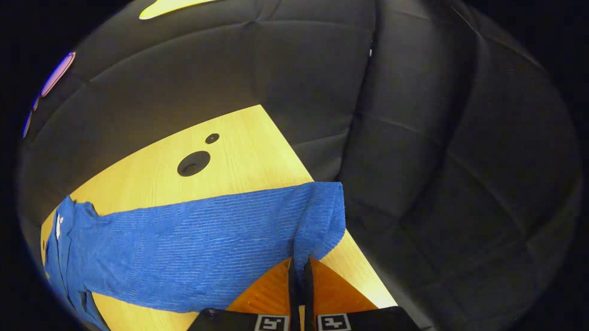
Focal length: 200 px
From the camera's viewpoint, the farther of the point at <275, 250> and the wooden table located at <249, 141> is the wooden table located at <249, 141>.
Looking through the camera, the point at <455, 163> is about 34.5 centimetres away.
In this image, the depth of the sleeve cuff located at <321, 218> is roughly 16.0 centimetres.
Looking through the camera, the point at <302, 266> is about 12.5 centimetres away.
